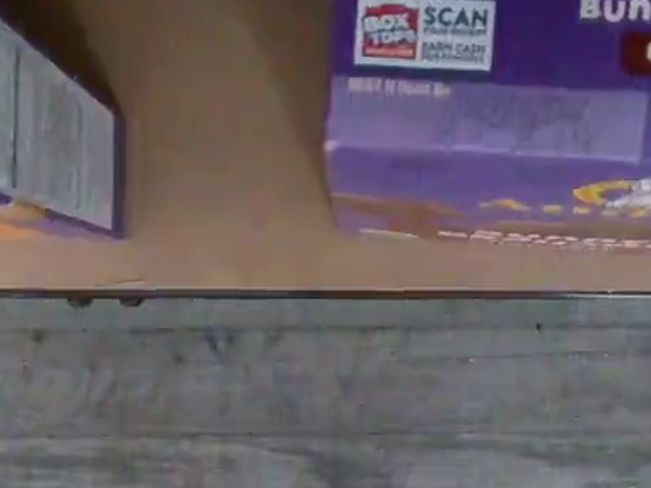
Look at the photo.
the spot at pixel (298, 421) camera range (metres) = 0.452
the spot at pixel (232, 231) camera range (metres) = 0.389
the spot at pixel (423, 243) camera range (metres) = 0.388
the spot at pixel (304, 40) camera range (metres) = 0.393
